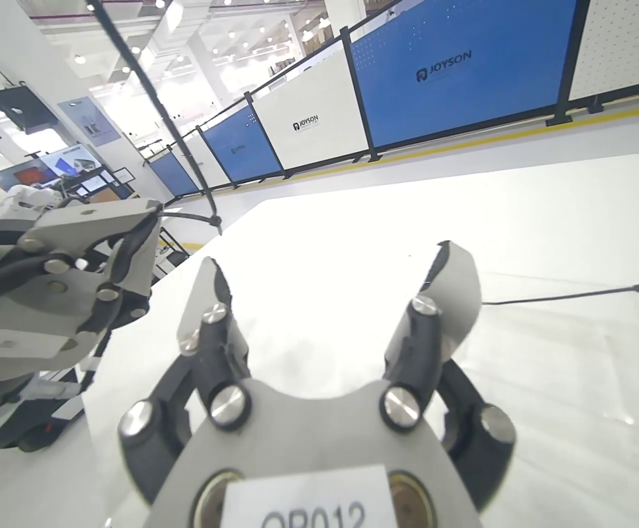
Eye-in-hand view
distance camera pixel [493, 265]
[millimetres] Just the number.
245
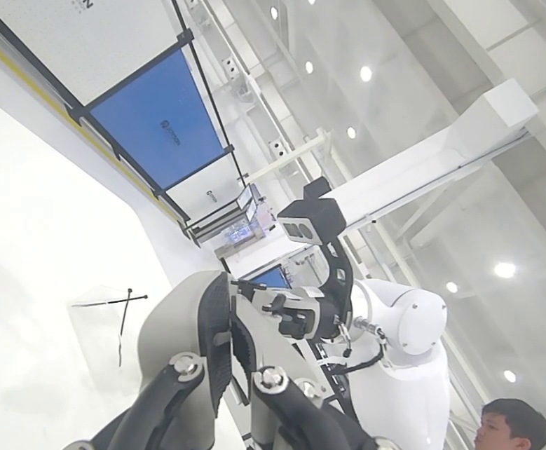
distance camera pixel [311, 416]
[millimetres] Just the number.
73
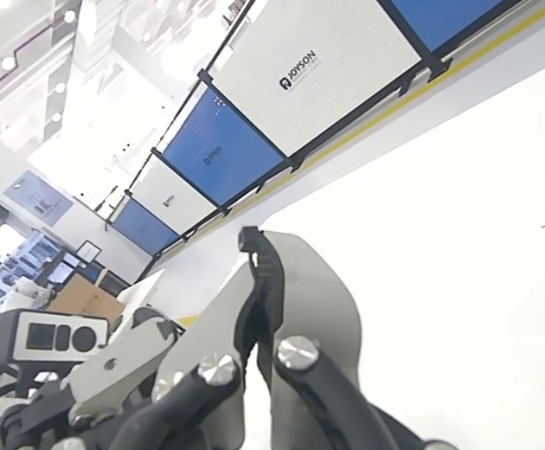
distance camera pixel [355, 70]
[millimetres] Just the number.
2500
